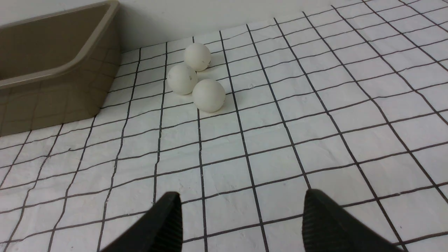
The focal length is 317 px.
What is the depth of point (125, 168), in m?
0.353
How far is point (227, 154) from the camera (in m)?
0.338
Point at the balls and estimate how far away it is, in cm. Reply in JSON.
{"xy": [209, 95], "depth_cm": 37.6}
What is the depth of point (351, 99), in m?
0.362
